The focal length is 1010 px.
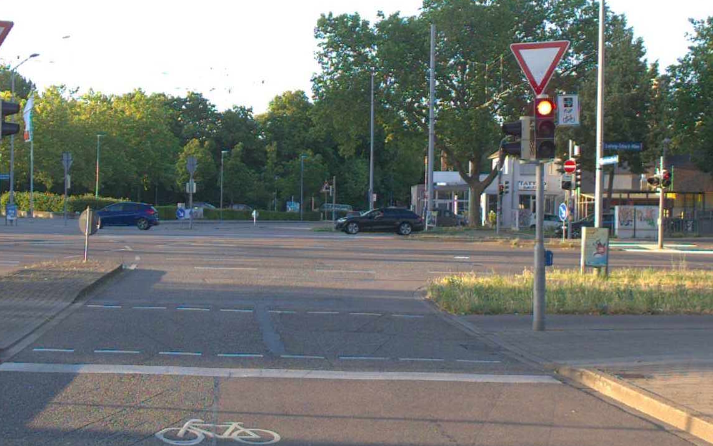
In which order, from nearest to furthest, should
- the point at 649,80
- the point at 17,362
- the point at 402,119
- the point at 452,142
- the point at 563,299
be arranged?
the point at 17,362
the point at 563,299
the point at 649,80
the point at 452,142
the point at 402,119

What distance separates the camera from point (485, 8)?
66.2 m

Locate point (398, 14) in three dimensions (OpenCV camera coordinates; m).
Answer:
(3.17, -14.98, 76.38)

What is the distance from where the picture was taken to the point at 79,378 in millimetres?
9227

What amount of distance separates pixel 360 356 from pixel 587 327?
15.1 ft

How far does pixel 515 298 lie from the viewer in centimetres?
1808

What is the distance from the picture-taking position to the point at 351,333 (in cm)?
1353

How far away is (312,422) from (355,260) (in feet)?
69.4

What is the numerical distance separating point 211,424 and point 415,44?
60.8 metres

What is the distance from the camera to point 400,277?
24.2 meters

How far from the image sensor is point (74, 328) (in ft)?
42.9

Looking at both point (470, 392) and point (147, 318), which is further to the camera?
point (147, 318)

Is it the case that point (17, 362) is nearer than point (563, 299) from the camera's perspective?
Yes

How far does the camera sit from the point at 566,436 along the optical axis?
298 inches

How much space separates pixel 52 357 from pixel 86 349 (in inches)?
26.6

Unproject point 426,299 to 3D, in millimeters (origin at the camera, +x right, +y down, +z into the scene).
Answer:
(1294, 1355, 18916)

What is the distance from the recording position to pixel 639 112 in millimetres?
71540

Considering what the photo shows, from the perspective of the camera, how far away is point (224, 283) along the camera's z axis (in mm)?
20650

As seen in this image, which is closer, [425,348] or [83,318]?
[425,348]

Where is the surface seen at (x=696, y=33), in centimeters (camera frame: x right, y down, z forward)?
(2437, -1302, 7476)

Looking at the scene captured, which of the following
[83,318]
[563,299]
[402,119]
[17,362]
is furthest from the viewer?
[402,119]

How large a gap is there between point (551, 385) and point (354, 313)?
20.8ft

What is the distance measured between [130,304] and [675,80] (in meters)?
61.5
